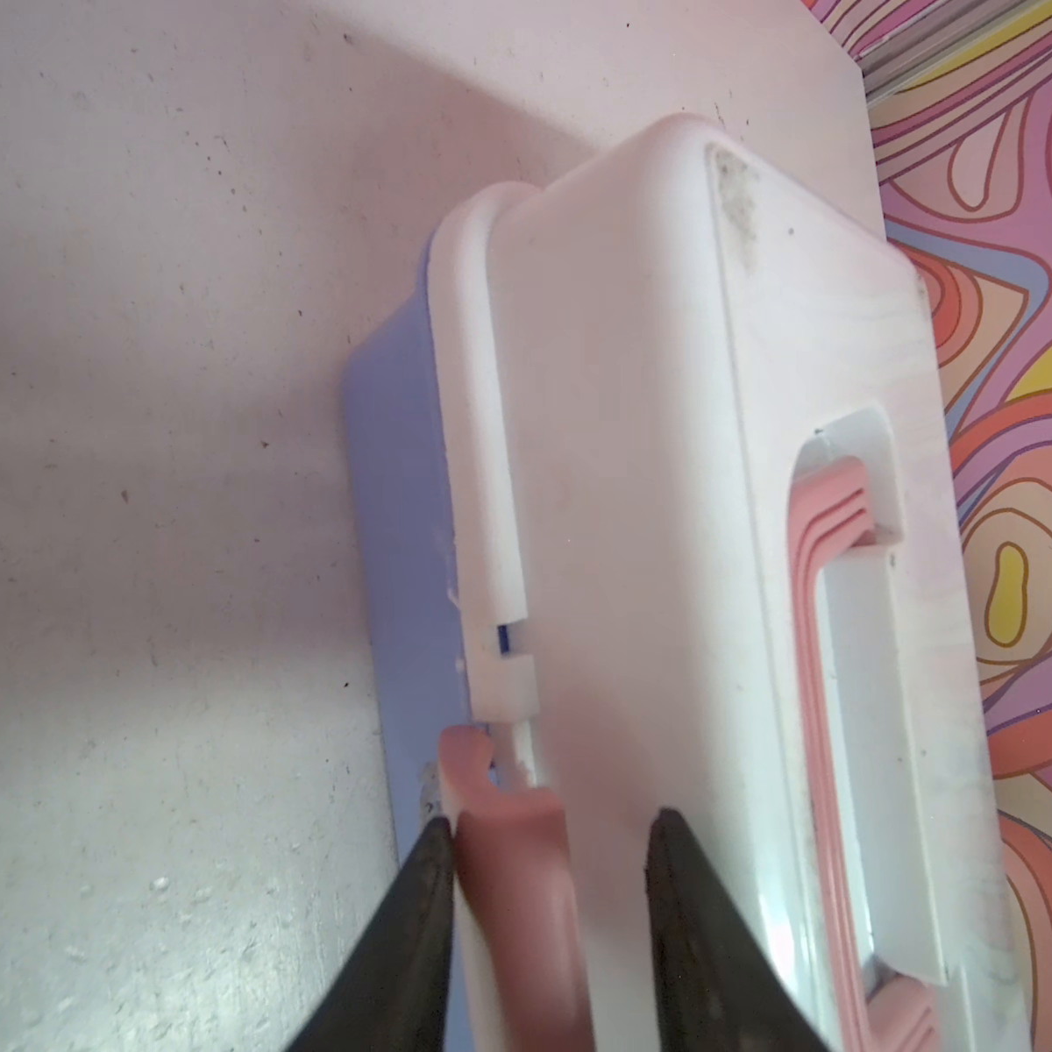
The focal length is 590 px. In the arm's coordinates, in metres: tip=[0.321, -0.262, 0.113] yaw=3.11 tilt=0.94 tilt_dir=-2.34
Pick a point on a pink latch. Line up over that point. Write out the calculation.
Pink latch: pixel (513, 856)
Going straight down, the gripper lands at: (545, 856)
Error right in the picture ≈ -0.009 m
Error up in the picture ≈ 0.003 m
Picture right, in the arm's axes = (cos(yaw), sin(yaw)) = (cos(3.11), sin(3.11)) = (-1.000, 0.032)
Picture up, in the arm's axes = (-sin(yaw), cos(yaw)) = (-0.032, -1.000)
Move = error right × picture right + error up × picture up = -0.009 × (-1.000, 0.032) + 0.003 × (-0.032, -1.000) = (0.009, -0.003) m
New position = tip + move = (0.321, -0.262) + (0.009, -0.003) = (0.330, -0.265) m
Distance to move = √(0.009² + (-0.003)²) = 0.009 m
Already lined up (within 0.02 m)? 0.009 < 0.02, so yes
